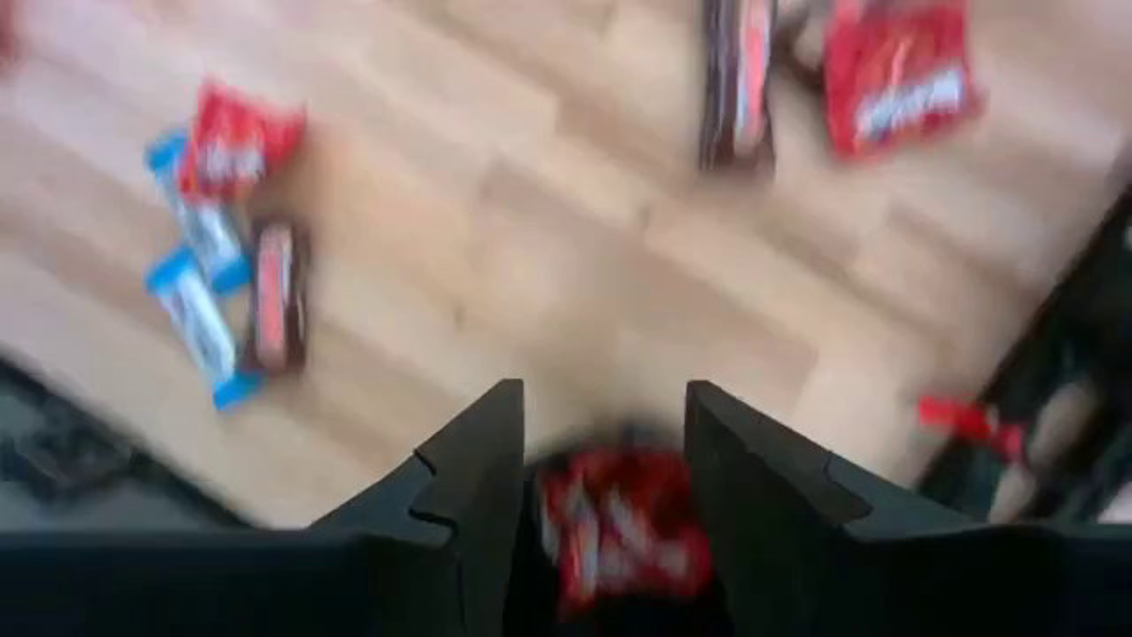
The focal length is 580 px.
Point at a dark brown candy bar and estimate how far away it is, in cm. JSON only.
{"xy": [736, 135], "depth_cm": 29.8}
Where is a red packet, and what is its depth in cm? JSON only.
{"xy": [244, 138], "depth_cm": 32.8}
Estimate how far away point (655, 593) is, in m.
0.300
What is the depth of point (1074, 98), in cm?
29.6
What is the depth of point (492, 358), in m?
0.339
